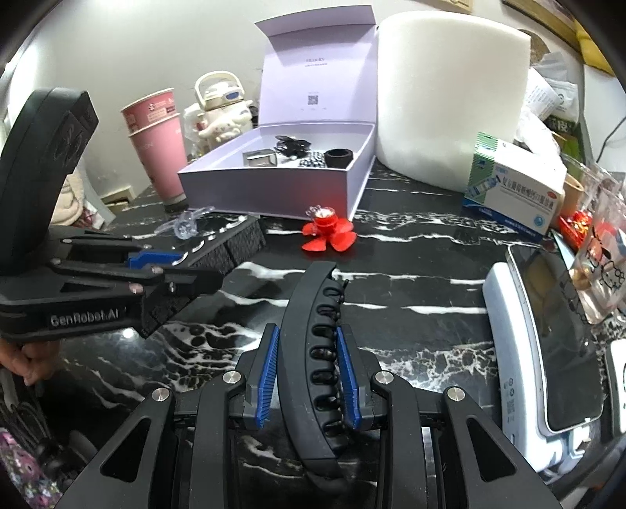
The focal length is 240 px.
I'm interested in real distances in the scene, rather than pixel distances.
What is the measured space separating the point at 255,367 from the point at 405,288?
0.130 meters

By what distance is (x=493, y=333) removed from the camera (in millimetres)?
127

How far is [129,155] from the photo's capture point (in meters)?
0.684

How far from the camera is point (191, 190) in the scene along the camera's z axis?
277mm

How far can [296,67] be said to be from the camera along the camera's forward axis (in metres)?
0.335

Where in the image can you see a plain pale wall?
(117,59)

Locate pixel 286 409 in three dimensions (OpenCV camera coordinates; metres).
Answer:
(-0.010, 0.061, 0.090)

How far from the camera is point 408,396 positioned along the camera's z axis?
0.066 metres

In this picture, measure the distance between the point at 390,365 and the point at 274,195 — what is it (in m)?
0.192

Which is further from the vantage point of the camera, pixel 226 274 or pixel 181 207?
pixel 181 207

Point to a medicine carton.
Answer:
(517,188)

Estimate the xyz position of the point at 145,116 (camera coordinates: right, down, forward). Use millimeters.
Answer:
(-216, -201, 218)

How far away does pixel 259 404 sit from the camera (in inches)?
2.77

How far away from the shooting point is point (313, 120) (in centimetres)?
36.8

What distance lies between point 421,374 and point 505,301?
0.075 m

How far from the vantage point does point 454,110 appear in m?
0.204

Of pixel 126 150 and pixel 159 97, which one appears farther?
pixel 126 150

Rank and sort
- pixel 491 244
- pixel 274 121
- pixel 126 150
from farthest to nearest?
1. pixel 126 150
2. pixel 274 121
3. pixel 491 244

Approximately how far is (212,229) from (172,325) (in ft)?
0.421
